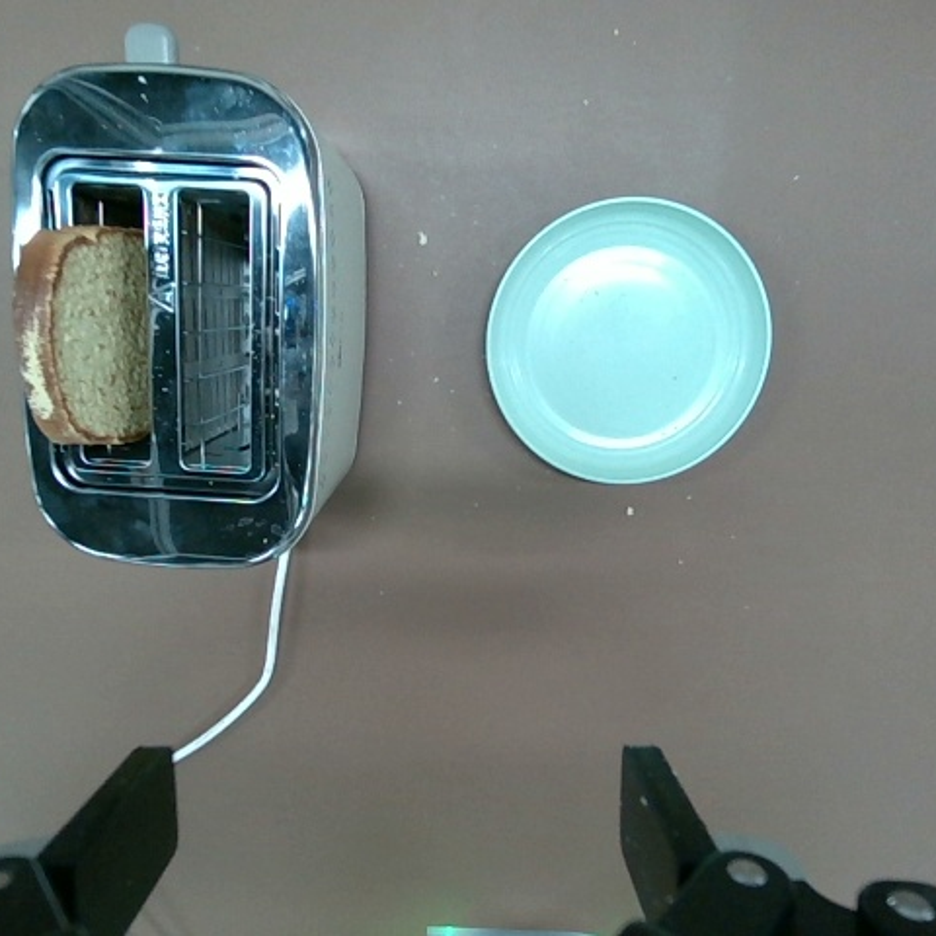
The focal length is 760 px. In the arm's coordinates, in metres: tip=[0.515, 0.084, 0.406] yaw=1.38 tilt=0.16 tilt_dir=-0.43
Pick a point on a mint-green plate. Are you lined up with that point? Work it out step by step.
Mint-green plate: at (630, 320)
Where the gripper would land: (456, 425)
Error right in the picture ≈ 0.126 m
Error up in the picture ≈ 0.075 m
Picture right, in the arm's axes = (cos(yaw), sin(yaw)) = (cos(1.38), sin(1.38)) = (0.190, 0.982)
Picture up, in the arm's axes = (-sin(yaw), cos(yaw)) = (-0.982, 0.190)
Move = error right × picture right + error up × picture up = 0.126 × (0.190, 0.982) + 0.075 × (-0.982, 0.190) = (-0.050, 0.138) m
Target = tip + move = (0.515, 0.084) + (-0.050, 0.138) = (0.465, 0.222) m
Distance to move = √((-0.050)² + 0.138²) = 0.147 m
Lined up (within 0.02 m)? 0.147 ≥ 0.02, so no
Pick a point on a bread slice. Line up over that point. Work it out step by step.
Bread slice: at (80, 283)
Where the gripper would land: (456, 425)
Error right in the picture ≈ -0.165 m
Error up in the picture ≈ 0.105 m
Picture right, in the arm's axes = (cos(yaw), sin(yaw)) = (cos(1.38), sin(1.38)) = (0.190, 0.982)
Picture up, in the arm's axes = (-sin(yaw), cos(yaw)) = (-0.982, 0.190)
Move = error right × picture right + error up × picture up = -0.165 × (0.190, 0.982) + 0.105 × (-0.982, 0.190) = (-0.134, -0.142) m
Target = tip + move = (0.515, 0.084) + (-0.134, -0.142) = (0.381, -0.058) m
Distance to move = √((-0.134)² + (-0.142)²) = 0.195 m
Lined up before moving (within 0.02 m)? 0.195 ≥ 0.02, so no
